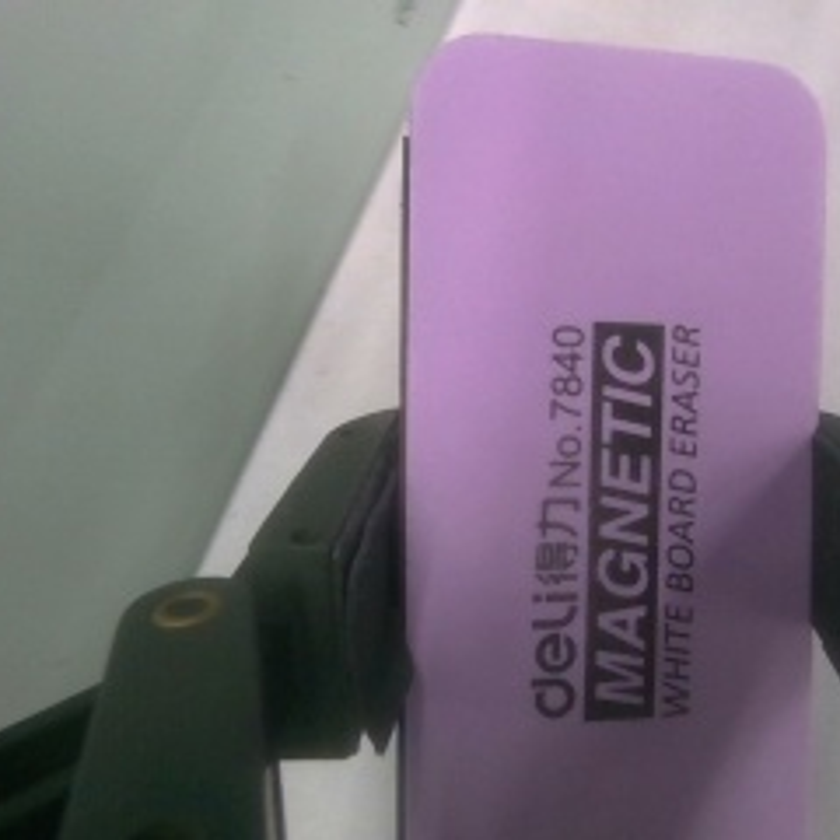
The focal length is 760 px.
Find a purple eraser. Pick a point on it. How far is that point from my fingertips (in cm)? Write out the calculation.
Where the fingertips would meet: at (590, 470), depth ≈ 11.4 cm
Purple eraser: at (614, 176), depth ≈ 8.0 cm
Ahead = object depth - fingertip depth = 8.0 - 11.4 = -3.4 cm
Right of the fingertips ≈ 0.0 cm
Down from the fingertips ≈ -3.3 cm
Straight-line distance = √(ahead² + right² + down²) = √((-3.4)² + 0.0² + (-3.3)²) = 4.7 cm
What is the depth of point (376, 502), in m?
0.08
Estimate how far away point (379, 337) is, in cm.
15.7
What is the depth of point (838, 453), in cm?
8.1
